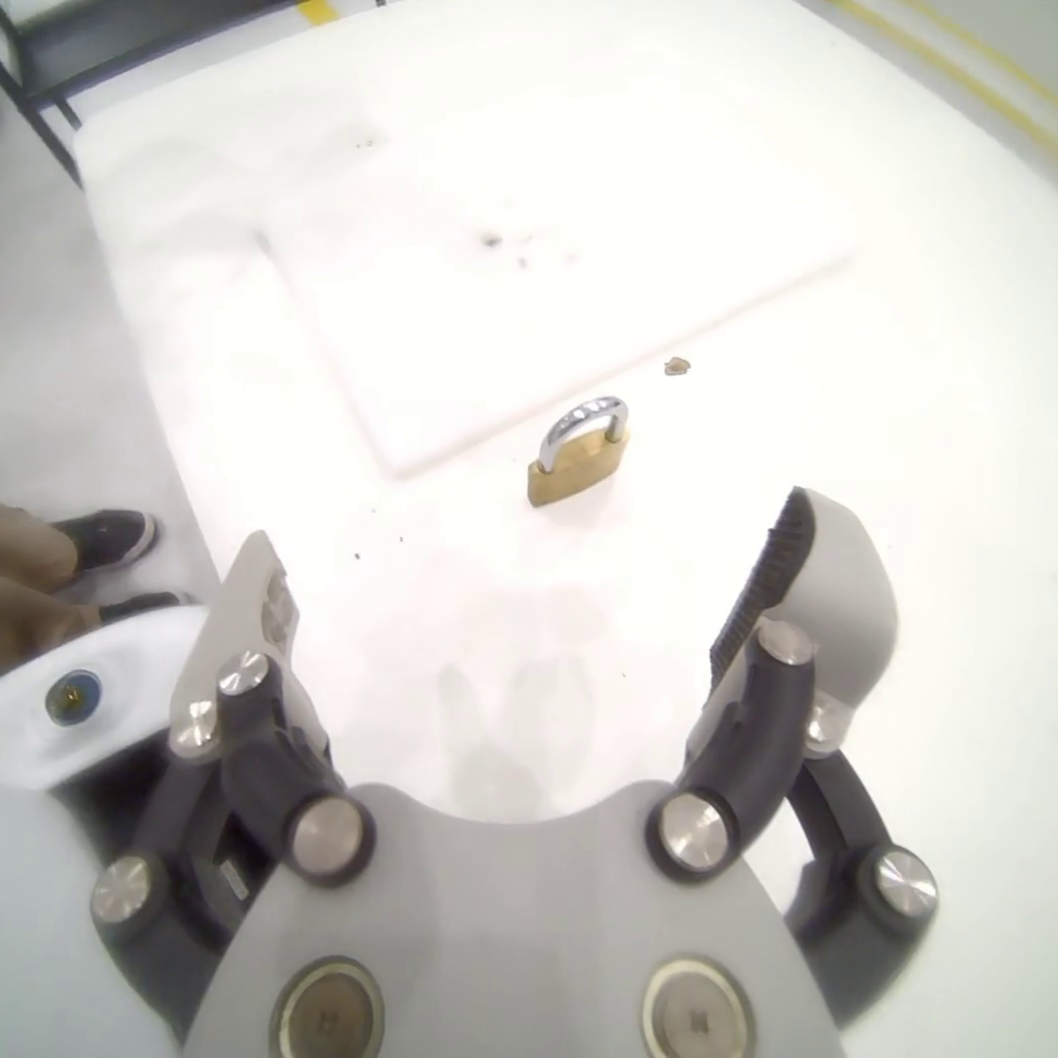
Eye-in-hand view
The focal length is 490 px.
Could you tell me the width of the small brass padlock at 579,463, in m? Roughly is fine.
Approx. 0.05 metres
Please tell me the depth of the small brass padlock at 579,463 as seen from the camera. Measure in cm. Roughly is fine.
Approx. 21 centimetres
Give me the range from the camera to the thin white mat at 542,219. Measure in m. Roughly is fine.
Approx. 0.28 metres
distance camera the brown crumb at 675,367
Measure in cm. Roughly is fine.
Approx. 25 centimetres
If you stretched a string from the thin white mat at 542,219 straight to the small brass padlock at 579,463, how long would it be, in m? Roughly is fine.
Approx. 0.17 metres
